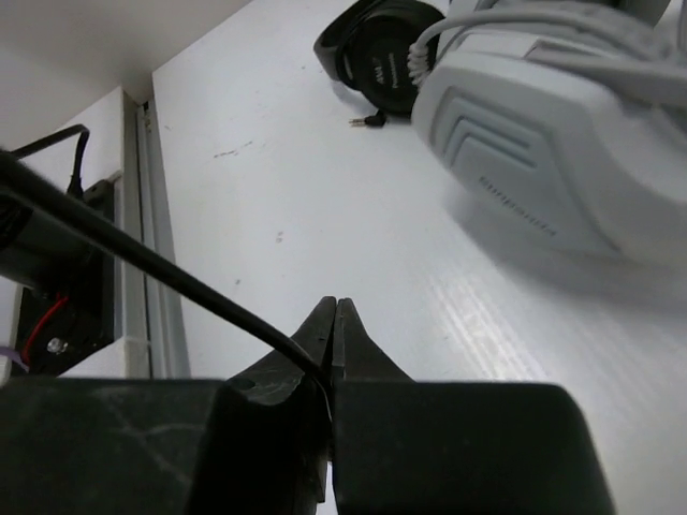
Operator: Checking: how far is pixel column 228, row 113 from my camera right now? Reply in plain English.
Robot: It's about 39.9 cm away.
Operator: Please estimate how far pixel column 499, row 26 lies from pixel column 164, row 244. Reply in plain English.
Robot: Close to 29.3 cm.
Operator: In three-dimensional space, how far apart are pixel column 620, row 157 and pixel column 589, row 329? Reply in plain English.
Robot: Around 8.0 cm.
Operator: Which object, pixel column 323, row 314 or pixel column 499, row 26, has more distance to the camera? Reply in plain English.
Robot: That would be pixel column 499, row 26.
